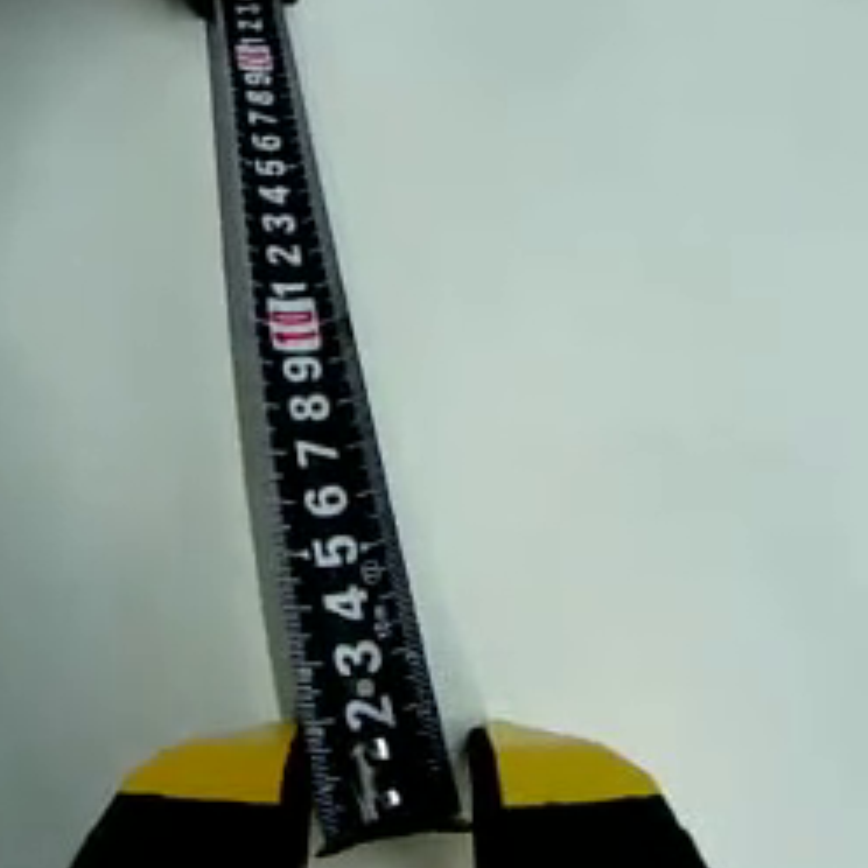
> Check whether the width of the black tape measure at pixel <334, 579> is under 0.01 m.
No.
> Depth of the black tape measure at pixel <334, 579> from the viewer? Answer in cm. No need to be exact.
13 cm.
